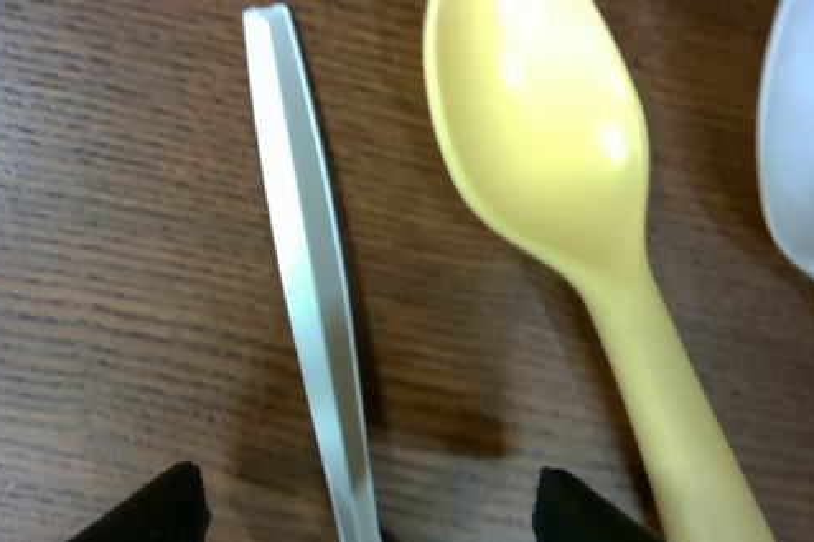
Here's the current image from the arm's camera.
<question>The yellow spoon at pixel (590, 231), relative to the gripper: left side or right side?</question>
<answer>right</answer>
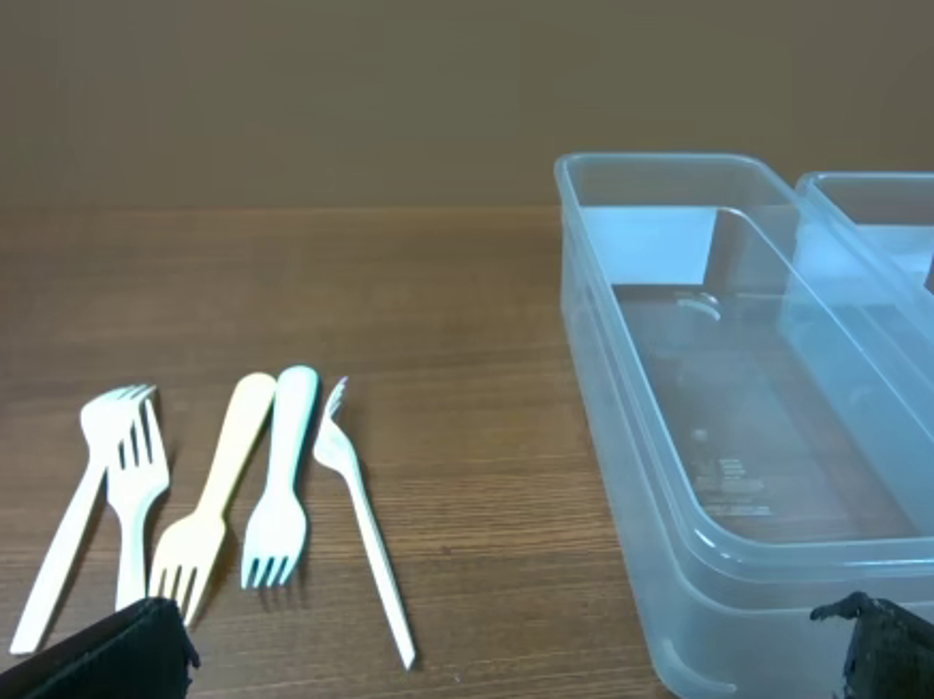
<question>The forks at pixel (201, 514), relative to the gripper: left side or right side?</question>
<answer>left</answer>
